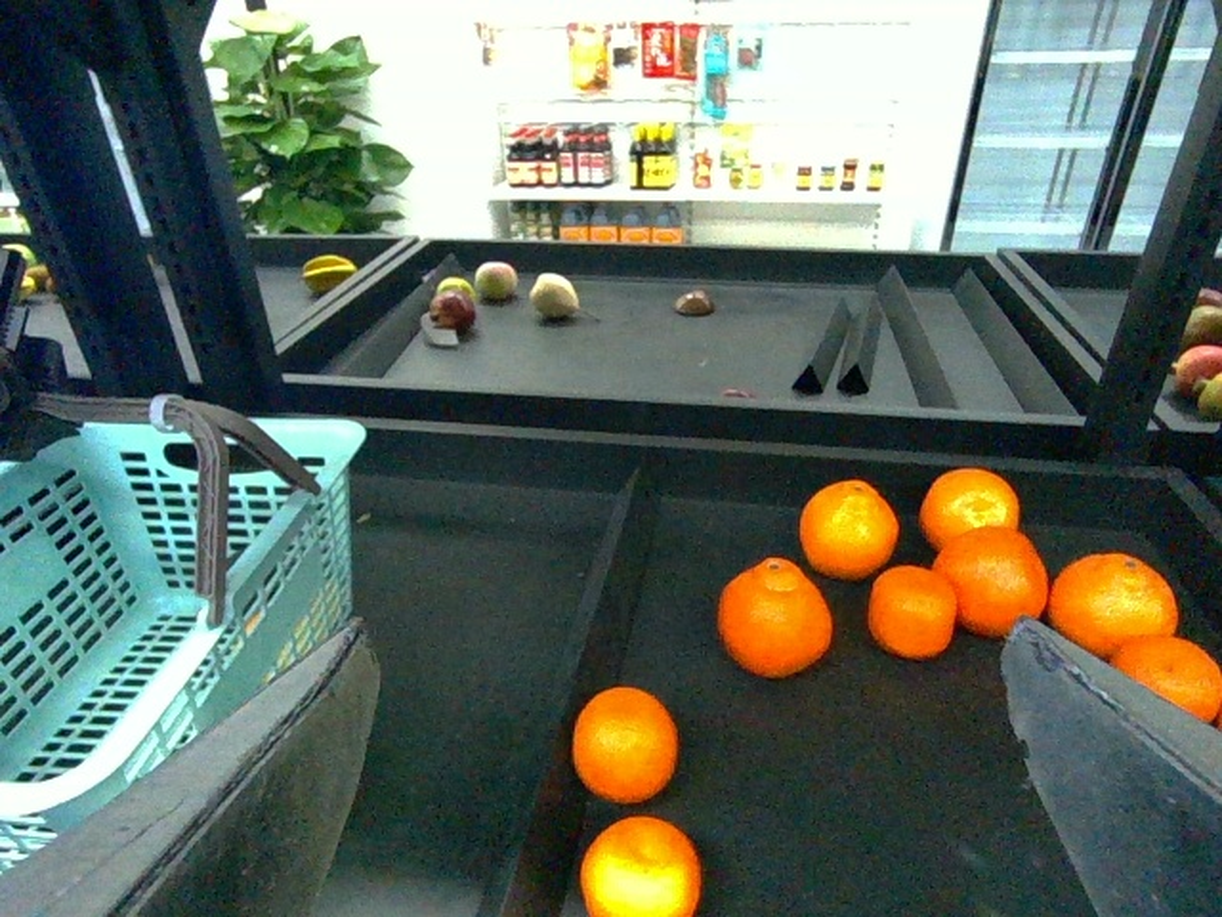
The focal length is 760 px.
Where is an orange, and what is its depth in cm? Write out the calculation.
Location: (774, 616)
Edges: (740, 572), (805, 669)
Apparent span = √((805 - 740)² + (669 - 572)²) = 117 px
Actual span ≈ 9.8 cm
Depth = focal length · actual span / apparent span = 760 · 9.8 / 117 = 63.7 cm
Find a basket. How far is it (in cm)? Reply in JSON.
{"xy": [115, 575], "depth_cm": 72.2}
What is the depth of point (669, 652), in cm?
68.7
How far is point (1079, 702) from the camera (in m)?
0.084
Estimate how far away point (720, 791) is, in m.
0.564
